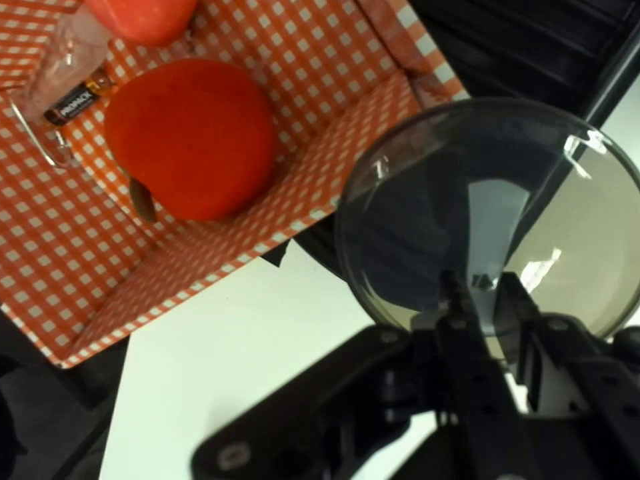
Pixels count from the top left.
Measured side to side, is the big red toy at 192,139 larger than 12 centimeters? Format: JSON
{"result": false}

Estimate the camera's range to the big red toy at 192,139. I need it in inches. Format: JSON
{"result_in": 8.8}

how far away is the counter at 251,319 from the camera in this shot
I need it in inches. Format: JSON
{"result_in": 15.6}

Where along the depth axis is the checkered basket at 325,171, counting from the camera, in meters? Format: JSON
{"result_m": 0.213}

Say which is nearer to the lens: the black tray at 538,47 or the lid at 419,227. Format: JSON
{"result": "lid"}

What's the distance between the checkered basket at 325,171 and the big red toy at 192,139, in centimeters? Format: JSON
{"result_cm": 6.4}

